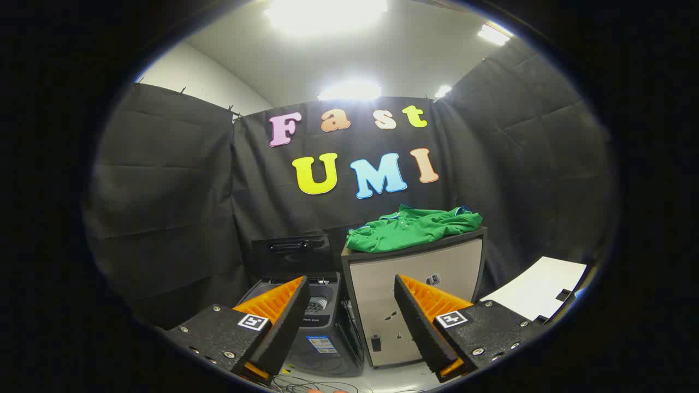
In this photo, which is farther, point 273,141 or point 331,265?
point 273,141

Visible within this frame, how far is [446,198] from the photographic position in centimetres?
123.0

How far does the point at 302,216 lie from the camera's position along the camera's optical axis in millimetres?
1189

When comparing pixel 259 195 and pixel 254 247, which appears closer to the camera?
pixel 254 247

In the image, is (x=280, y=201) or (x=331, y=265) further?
(x=280, y=201)

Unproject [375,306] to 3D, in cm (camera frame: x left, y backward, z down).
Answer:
(-5.6, -37.9, 29.7)

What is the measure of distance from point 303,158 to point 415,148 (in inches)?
33.57

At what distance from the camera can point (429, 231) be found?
0.392m

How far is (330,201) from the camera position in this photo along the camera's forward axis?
1.232m

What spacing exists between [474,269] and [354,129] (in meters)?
1.301

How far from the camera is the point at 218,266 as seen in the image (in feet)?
2.596

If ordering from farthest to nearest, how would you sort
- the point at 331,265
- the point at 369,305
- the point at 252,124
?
1. the point at 252,124
2. the point at 331,265
3. the point at 369,305

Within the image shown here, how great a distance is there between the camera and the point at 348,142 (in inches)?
50.35

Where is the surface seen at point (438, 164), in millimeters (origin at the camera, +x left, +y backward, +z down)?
(-663, -1258, -357)

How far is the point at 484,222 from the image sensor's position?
3.184 feet

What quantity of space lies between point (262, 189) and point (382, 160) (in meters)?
0.885

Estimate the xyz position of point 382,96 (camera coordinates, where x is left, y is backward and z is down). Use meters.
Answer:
(-0.268, -1.355, -1.130)

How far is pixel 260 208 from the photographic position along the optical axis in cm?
109.9

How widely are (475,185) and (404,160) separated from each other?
0.573m

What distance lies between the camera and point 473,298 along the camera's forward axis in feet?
1.213

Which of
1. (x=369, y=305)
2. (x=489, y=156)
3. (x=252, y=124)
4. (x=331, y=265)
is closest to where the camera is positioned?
(x=369, y=305)

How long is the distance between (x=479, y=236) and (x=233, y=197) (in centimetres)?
134.9

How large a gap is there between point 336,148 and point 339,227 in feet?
2.182
